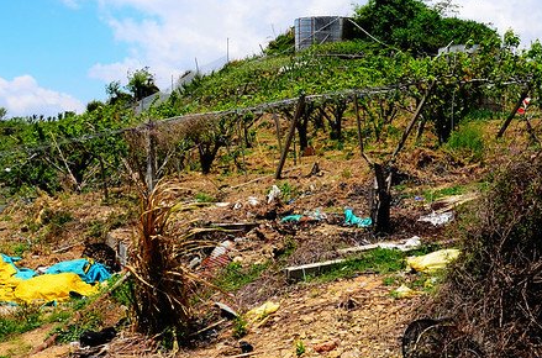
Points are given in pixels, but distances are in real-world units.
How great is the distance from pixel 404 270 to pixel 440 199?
291 cm

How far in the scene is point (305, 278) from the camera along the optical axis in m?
6.70

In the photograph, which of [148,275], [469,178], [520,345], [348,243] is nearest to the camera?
[520,345]

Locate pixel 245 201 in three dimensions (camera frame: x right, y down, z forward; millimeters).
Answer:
(-369, 331, 10775)

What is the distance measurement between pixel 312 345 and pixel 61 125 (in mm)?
13446

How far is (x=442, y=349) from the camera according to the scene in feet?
12.9

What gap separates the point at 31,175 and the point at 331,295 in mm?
11394

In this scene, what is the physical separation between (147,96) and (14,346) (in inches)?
944

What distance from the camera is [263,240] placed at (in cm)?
837

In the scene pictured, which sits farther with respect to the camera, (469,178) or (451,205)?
(469,178)

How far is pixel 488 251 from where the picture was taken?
4.00 m

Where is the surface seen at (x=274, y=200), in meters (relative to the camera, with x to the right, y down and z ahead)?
(0.06, 0.29, 9.94)

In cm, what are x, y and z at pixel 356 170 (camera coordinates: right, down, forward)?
(138, -13, 1172)

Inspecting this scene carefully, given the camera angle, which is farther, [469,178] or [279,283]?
[469,178]

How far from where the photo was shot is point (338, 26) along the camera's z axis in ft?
101

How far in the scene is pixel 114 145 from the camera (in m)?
15.4

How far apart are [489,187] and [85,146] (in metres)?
12.2

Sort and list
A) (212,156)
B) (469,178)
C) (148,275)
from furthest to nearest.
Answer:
(212,156), (469,178), (148,275)

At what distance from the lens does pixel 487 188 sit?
4298 millimetres

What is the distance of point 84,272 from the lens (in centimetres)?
938

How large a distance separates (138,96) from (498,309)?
27.7m

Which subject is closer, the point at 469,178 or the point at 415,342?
the point at 415,342

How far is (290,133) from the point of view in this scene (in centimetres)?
1210
